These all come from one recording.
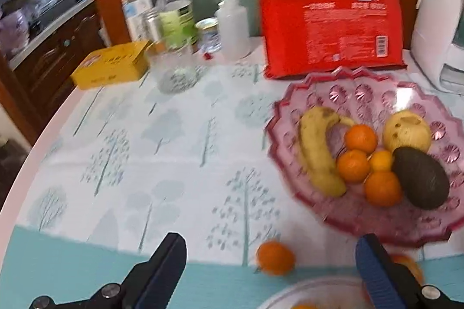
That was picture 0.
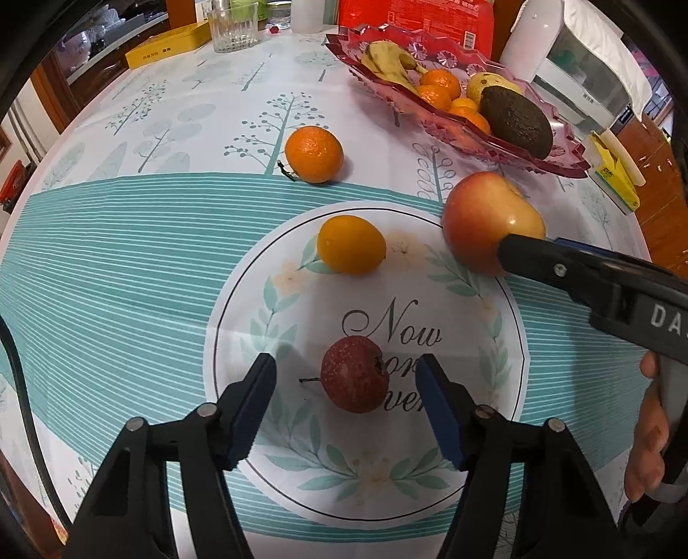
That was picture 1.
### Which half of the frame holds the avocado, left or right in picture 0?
right

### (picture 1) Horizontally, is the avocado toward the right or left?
right

